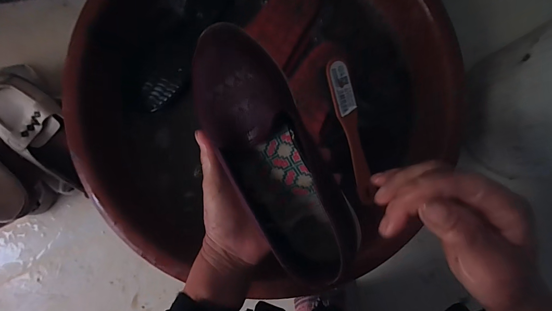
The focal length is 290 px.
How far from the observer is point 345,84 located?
1.353ft

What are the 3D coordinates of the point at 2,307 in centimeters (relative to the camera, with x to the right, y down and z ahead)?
(-47.7, 26.4, 50.8)

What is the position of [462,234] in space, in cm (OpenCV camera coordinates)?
(10.8, 4.5, 16.8)

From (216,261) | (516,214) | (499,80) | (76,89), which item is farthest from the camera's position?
(499,80)

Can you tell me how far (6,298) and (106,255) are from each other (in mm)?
182

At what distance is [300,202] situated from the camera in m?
0.27

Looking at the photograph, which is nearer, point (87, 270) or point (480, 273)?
point (480, 273)

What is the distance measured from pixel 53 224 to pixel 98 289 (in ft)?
0.47

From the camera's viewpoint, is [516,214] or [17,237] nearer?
[516,214]

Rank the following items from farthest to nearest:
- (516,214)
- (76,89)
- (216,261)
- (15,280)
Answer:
(15,280), (76,89), (216,261), (516,214)

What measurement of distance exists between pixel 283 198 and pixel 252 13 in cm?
31.4

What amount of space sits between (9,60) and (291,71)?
0.50m

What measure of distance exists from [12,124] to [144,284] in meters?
0.33

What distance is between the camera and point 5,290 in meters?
0.51

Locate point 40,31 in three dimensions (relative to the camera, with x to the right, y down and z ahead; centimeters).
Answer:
(-41.7, -22.0, 51.5)

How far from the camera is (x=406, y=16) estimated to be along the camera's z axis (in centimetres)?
41.5

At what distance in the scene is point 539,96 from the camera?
0.37m

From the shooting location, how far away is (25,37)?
1.683 feet

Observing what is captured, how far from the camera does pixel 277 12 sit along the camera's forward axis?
1.461 feet

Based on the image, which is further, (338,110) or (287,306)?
(287,306)

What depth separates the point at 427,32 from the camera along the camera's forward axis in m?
0.40

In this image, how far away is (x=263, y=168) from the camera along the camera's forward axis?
0.28 meters

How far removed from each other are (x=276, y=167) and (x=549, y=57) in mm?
369
